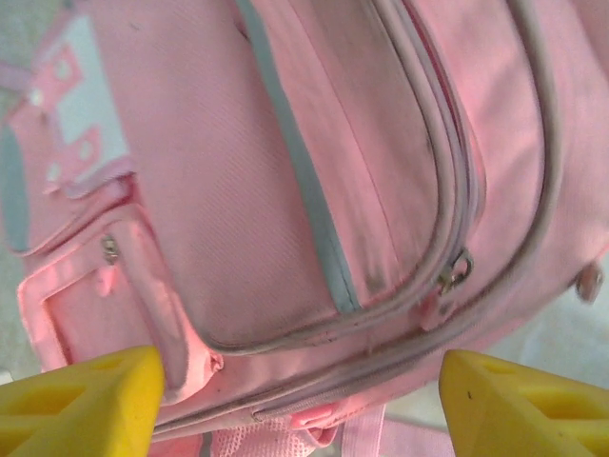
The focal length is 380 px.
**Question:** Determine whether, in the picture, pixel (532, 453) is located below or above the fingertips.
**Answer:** below

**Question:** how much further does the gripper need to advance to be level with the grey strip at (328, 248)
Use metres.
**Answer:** about 0.044 metres

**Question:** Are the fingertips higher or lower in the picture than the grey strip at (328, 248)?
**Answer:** lower

